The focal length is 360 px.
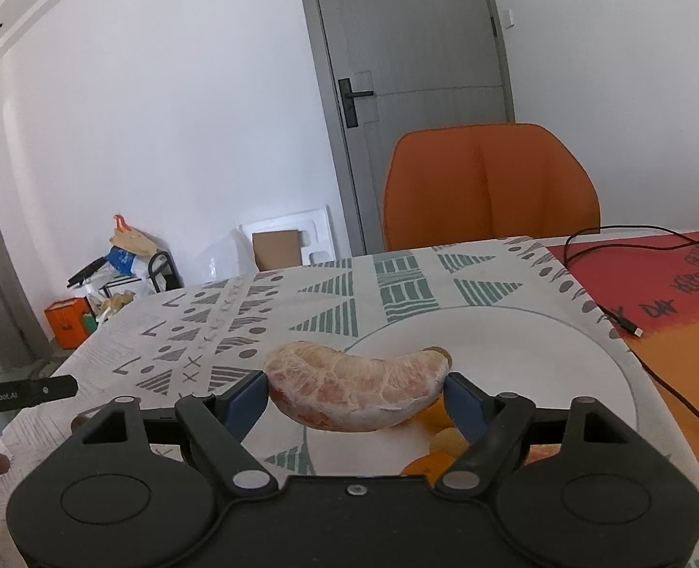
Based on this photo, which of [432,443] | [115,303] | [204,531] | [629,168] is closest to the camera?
[204,531]

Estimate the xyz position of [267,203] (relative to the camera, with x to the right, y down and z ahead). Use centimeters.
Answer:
(-39.8, -39.1, 168.0)

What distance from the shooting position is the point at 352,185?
5.308ft

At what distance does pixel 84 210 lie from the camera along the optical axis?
5.604ft

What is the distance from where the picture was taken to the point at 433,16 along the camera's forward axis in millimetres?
1248

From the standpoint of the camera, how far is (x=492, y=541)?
0.128 ft

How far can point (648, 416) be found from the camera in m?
0.16

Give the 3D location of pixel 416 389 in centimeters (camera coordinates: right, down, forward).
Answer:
(2.5, 3.8, 12.5)

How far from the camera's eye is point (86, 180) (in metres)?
1.63

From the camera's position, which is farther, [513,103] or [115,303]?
[115,303]

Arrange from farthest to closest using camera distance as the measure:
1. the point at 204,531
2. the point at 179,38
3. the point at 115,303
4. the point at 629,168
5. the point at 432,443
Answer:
the point at 115,303, the point at 179,38, the point at 629,168, the point at 432,443, the point at 204,531

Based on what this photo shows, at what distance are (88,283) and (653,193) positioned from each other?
2491 mm

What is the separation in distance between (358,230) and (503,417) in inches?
65.08

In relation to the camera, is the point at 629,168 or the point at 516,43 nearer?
the point at 629,168

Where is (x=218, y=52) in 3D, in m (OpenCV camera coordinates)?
(-0.625, -1.100, 1.359)

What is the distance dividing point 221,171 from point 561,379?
5.649ft

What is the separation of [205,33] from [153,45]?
1.008ft

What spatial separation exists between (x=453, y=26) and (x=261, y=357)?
1646 millimetres

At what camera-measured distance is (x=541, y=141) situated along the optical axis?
0.65 m

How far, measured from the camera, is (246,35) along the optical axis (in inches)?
52.06

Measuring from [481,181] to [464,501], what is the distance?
29.39 inches

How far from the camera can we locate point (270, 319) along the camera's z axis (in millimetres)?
394
